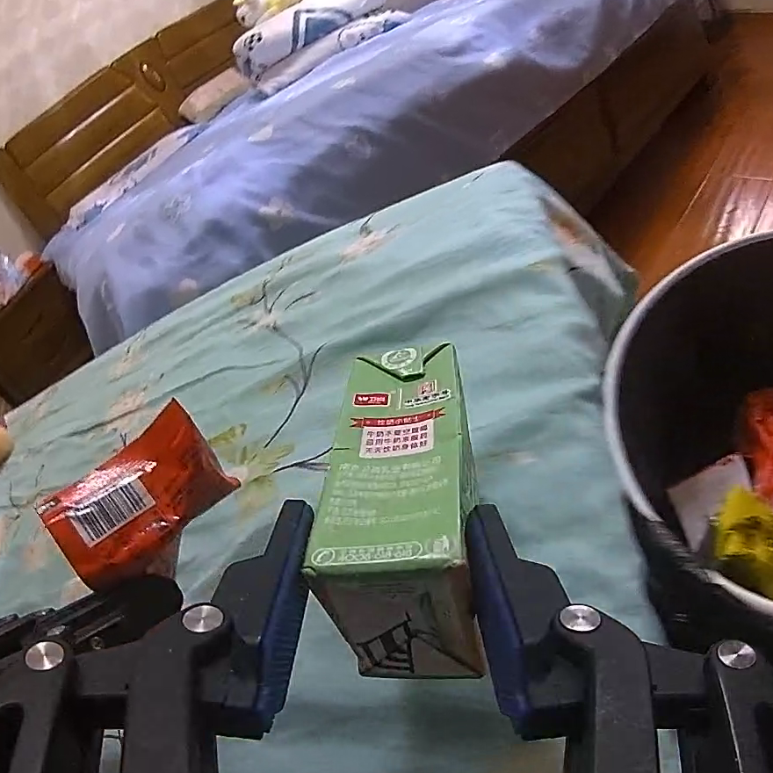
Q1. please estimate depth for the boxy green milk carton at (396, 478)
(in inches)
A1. Somewhere near 4.7 inches.

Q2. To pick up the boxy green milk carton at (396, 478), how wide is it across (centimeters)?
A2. Maybe 3.3 centimeters.

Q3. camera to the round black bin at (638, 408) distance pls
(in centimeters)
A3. The depth is 22.1 centimeters.

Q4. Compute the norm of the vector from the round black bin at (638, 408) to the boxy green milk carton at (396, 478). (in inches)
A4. 5.9 inches or so.

